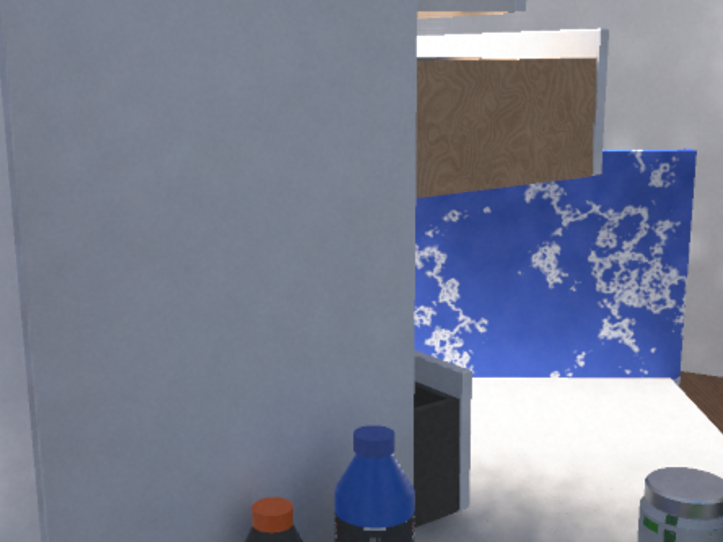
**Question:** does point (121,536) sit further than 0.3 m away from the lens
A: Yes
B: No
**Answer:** A

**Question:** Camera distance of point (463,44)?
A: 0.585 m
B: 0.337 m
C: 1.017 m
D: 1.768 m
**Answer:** C

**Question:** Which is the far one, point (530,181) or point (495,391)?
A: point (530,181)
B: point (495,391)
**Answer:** B

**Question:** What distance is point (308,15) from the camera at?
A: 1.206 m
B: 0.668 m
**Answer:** B

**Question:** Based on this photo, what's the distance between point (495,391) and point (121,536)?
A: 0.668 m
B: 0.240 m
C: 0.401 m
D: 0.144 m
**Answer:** A

